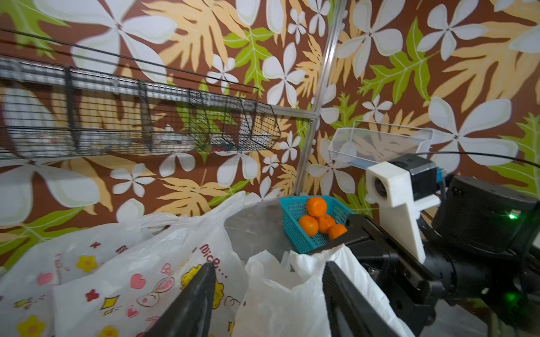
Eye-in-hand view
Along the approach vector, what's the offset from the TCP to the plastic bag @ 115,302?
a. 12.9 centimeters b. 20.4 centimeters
a. 12.9 centimeters

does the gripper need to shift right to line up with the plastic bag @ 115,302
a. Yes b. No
b. No

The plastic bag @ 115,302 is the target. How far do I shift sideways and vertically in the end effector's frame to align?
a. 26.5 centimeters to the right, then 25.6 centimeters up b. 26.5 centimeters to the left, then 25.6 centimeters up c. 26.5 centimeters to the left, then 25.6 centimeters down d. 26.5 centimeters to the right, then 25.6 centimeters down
c. 26.5 centimeters to the left, then 25.6 centimeters down

